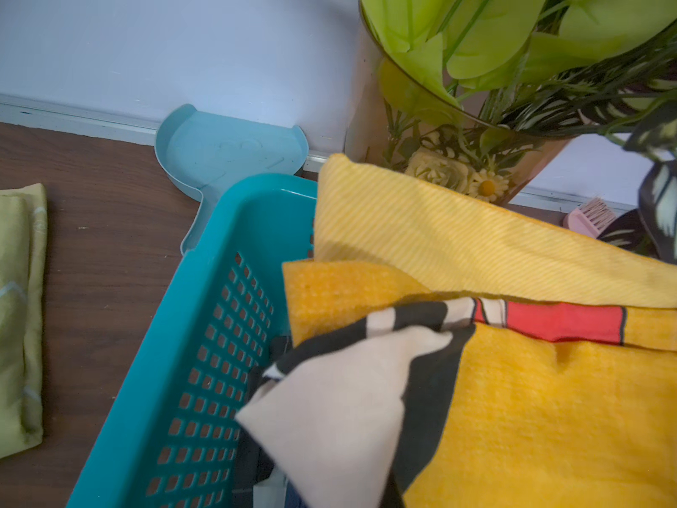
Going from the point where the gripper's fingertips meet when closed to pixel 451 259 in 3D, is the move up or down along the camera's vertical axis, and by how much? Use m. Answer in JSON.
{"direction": "up", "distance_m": 0.050}

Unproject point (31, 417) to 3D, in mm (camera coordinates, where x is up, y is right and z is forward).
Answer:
(-96, -192, 187)

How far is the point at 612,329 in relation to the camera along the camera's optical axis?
136 millimetres

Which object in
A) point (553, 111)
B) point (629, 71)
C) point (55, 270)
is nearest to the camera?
point (629, 71)

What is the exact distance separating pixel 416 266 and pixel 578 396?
105 millimetres

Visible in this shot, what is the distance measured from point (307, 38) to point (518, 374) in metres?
0.29

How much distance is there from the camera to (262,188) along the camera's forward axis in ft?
0.56

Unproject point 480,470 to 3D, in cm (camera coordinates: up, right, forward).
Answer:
(-8.4, 5.9, 11.1)

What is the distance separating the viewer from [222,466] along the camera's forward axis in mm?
171

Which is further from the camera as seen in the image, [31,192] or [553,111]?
[31,192]

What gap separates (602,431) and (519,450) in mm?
54

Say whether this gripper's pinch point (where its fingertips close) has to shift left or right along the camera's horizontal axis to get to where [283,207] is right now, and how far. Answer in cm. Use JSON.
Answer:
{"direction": "left", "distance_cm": 3.9}

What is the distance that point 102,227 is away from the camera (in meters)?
0.26

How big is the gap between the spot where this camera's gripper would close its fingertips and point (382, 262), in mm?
54

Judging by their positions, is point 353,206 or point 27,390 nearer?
point 353,206

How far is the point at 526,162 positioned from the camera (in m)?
0.18

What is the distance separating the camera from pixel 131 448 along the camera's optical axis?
0.11m

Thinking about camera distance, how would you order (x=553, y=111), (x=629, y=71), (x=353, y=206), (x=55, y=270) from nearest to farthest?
1. (x=353, y=206)
2. (x=629, y=71)
3. (x=553, y=111)
4. (x=55, y=270)

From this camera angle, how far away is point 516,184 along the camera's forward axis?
0.20m

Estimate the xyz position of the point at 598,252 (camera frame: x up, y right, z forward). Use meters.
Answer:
(0.001, 0.129, 0.132)

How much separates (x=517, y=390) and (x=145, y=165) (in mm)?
353

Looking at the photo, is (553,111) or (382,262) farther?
(553,111)

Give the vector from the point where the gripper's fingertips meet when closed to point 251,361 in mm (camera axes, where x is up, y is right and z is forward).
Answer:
(-18, -67, 108)

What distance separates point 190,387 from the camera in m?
0.14

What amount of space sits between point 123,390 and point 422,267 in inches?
5.02

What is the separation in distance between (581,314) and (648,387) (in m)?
0.05

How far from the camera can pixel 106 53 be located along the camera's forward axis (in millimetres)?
277
